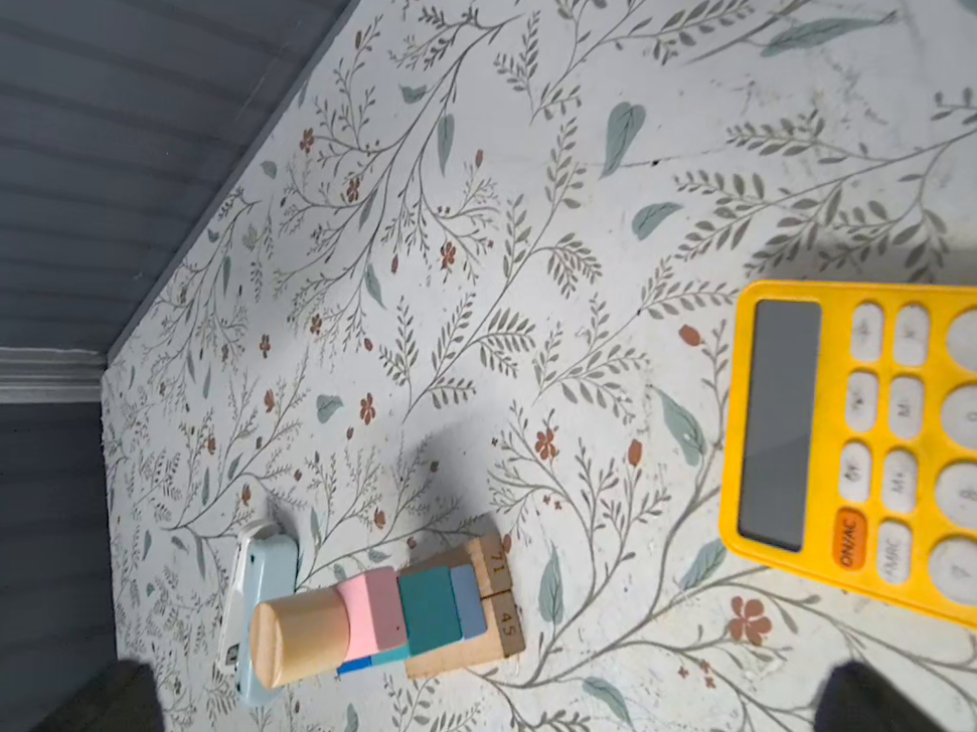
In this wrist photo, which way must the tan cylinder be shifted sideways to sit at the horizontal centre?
Right.
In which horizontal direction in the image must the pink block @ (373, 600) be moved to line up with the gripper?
Right.
